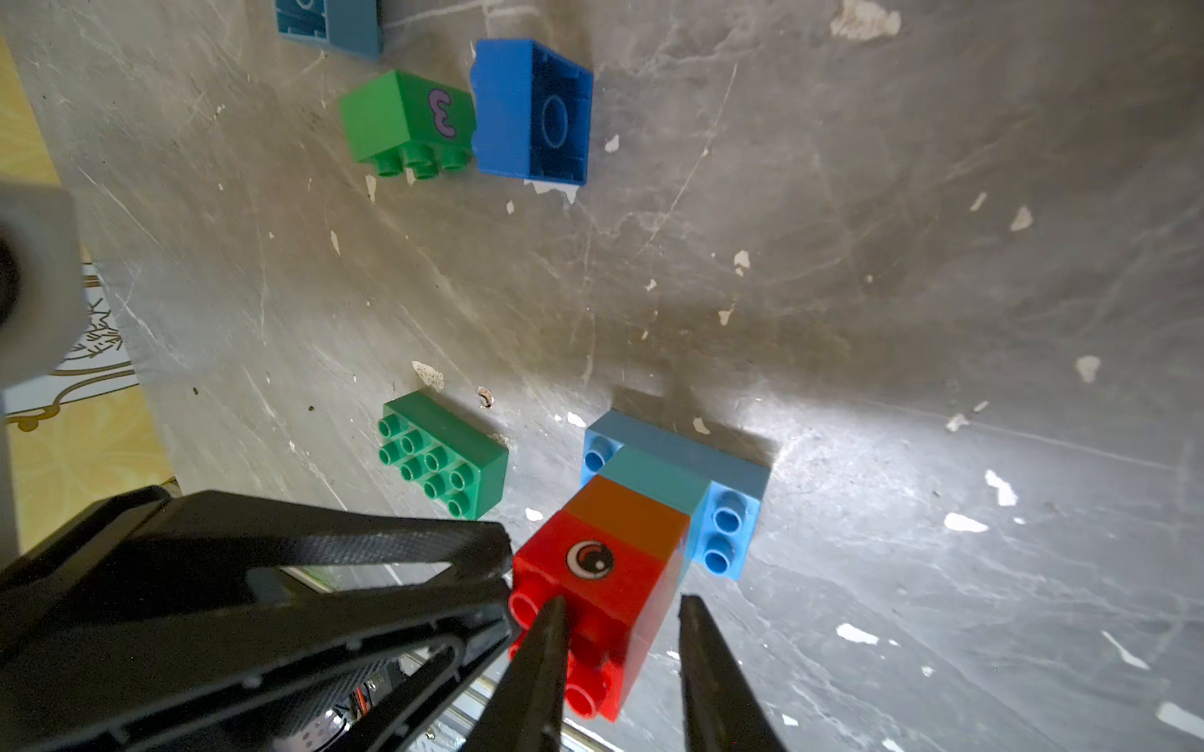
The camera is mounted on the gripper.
Which sits further from the lens, the green square at (407, 118) or the blue square at (533, 89)?
the green square
narrower than 0.018 meters, the blue square at (533, 89)?
no
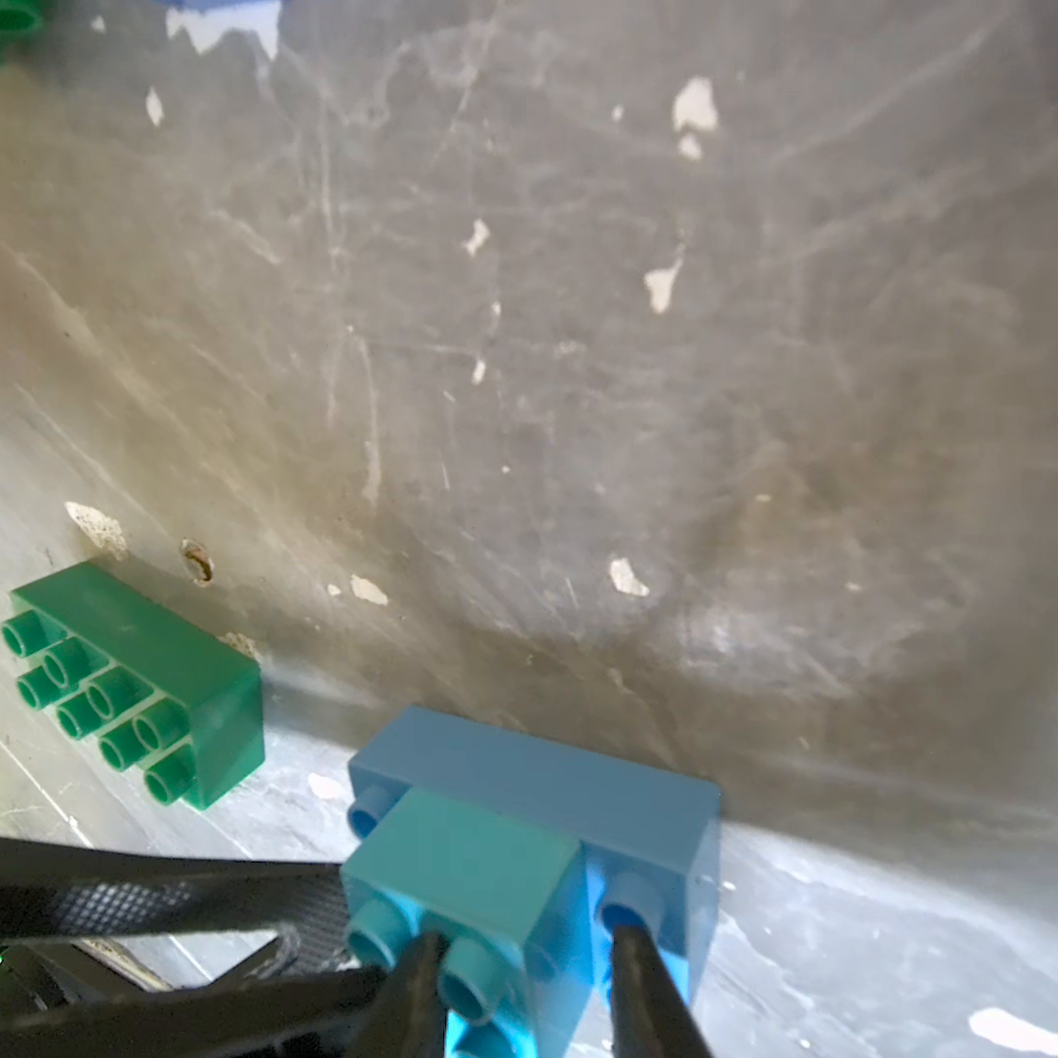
Which sits further from the lens, the teal square brick at (452, 868) or the long green brick at (134, 676)?
the long green brick
